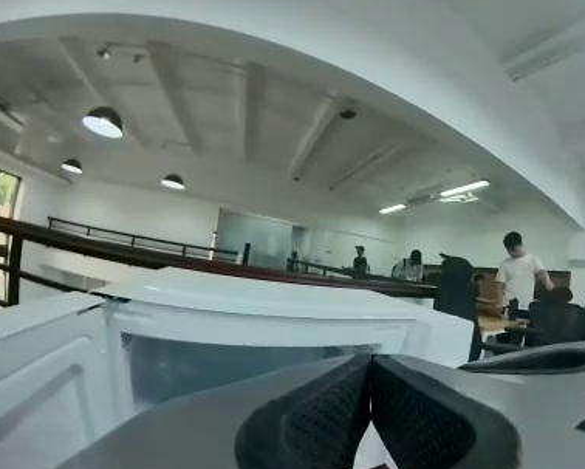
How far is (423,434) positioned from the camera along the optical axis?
57 mm

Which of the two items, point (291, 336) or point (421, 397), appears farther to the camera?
point (291, 336)

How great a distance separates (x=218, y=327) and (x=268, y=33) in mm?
1483

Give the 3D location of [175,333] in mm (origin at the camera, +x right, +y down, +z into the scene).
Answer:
(-115, 91, 216)

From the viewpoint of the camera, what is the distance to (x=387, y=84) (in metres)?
1.23

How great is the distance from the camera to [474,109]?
55.49 inches

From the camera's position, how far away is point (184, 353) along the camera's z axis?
22.4 centimetres

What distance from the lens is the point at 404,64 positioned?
4.198 ft

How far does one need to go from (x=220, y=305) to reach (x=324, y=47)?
150.1cm

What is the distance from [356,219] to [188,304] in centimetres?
527.7

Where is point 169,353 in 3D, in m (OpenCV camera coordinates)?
(-0.127, 0.114, 0.220)

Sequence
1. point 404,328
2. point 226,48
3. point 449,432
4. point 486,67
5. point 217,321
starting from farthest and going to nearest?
point 486,67 → point 226,48 → point 404,328 → point 217,321 → point 449,432

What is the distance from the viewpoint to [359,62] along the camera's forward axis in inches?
47.29

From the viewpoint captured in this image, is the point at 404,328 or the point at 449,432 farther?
the point at 404,328

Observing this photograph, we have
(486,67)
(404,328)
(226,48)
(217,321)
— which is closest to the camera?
(217,321)

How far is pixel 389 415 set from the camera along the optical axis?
0.08 m

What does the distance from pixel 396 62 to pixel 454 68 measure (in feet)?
2.24

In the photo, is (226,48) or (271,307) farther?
(226,48)

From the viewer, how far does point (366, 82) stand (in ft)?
3.97

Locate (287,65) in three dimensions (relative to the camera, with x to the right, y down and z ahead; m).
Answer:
(-0.086, -0.983, 1.242)

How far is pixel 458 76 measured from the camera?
140.0 cm

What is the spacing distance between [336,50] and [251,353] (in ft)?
5.12

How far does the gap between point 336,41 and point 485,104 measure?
4.796ft
